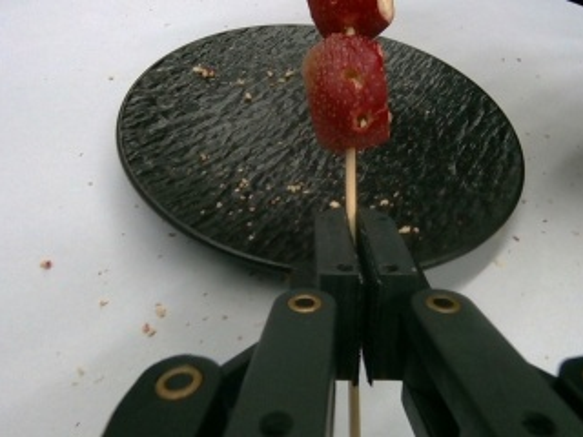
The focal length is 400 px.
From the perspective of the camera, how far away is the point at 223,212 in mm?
167

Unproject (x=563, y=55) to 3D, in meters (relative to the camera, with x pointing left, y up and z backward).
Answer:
(-0.238, 0.142, -0.332)

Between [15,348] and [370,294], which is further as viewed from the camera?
[15,348]

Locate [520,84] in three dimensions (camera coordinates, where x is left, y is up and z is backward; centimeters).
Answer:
(-17.5, 10.2, -29.2)

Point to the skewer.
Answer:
(352, 182)

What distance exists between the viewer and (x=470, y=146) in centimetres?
21.1

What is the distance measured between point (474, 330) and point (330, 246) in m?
0.034

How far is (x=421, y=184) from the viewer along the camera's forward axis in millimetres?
194

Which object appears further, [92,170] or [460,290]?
[92,170]

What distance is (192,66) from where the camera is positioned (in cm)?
24.0

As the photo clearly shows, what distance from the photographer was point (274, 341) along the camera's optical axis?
0.061 meters

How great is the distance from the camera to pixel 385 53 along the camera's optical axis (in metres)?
0.269

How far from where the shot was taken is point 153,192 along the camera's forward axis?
165 mm

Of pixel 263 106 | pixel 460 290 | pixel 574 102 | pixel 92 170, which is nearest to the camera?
pixel 460 290

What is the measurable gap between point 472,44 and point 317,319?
348 mm

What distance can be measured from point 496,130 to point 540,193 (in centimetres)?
4.3

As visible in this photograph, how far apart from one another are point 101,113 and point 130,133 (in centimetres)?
6.1

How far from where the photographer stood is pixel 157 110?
20.9 cm
